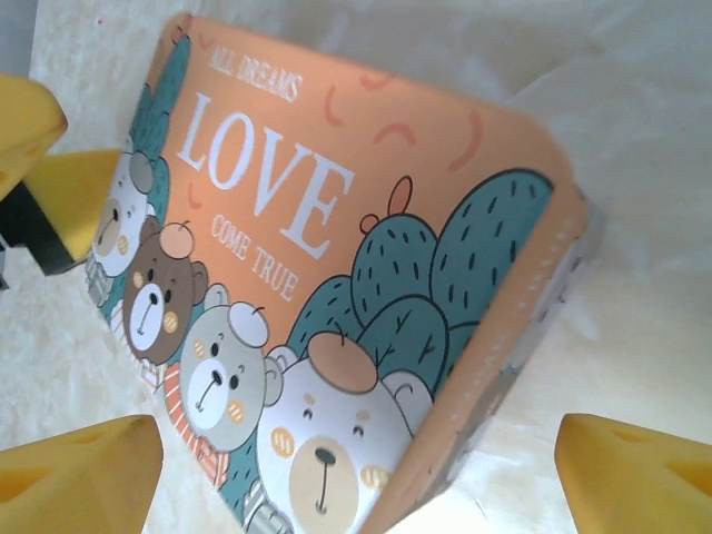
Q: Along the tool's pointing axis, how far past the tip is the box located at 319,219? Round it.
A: 4 centimeters along the approach axis.
